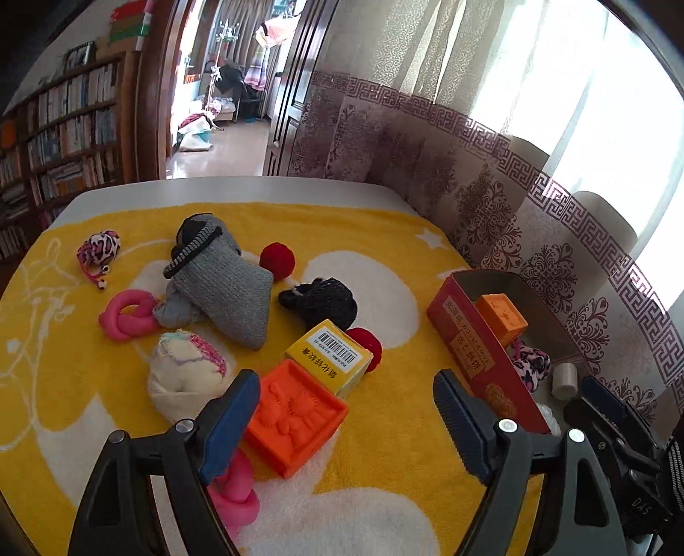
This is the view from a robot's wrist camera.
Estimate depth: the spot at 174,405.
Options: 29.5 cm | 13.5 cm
13.5 cm
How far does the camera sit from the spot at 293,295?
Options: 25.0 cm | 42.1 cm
25.0 cm
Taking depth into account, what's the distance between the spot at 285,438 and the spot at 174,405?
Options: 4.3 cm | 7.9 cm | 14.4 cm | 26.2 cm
7.9 cm
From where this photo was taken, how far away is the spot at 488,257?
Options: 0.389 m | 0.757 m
0.389 m
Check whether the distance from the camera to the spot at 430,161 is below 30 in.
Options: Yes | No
Yes
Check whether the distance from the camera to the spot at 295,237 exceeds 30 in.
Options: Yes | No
No
